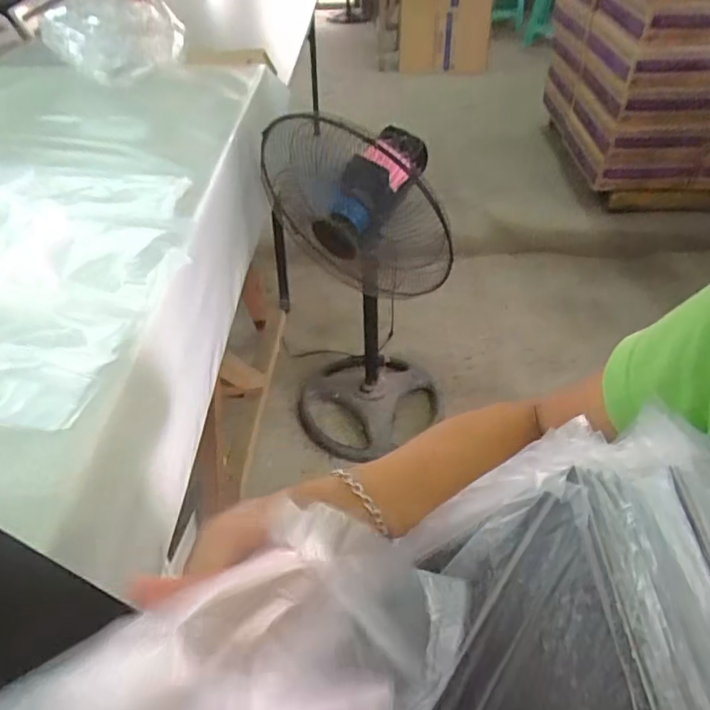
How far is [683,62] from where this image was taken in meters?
1.53

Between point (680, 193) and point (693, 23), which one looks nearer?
point (693, 23)

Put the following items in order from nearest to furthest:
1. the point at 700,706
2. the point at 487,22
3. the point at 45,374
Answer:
the point at 700,706
the point at 45,374
the point at 487,22

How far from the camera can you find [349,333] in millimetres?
1697

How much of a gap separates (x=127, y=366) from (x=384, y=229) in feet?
2.15

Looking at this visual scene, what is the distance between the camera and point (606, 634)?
0.22 metres

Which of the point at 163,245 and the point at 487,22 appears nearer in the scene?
the point at 163,245

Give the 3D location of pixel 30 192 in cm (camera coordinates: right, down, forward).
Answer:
(-40.6, -20.3, 70.4)

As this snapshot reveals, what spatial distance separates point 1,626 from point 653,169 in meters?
2.05

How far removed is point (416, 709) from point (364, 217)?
858 mm

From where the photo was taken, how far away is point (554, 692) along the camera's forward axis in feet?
0.76

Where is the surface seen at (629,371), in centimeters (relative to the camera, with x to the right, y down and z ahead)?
(15.0, 0.9, 30.8)

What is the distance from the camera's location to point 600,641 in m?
0.22

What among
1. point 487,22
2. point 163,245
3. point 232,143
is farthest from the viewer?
point 487,22

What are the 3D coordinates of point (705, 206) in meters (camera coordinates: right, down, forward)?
(1.181, -0.501, 1.899)

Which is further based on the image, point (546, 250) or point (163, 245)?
point (546, 250)

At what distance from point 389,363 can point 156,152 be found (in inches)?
32.94

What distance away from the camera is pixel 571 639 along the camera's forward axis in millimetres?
235

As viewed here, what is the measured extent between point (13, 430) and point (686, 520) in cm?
46.5

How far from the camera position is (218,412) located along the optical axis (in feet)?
3.98

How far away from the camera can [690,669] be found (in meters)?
0.20

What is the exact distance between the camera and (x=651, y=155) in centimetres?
178.1

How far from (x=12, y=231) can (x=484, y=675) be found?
663 millimetres
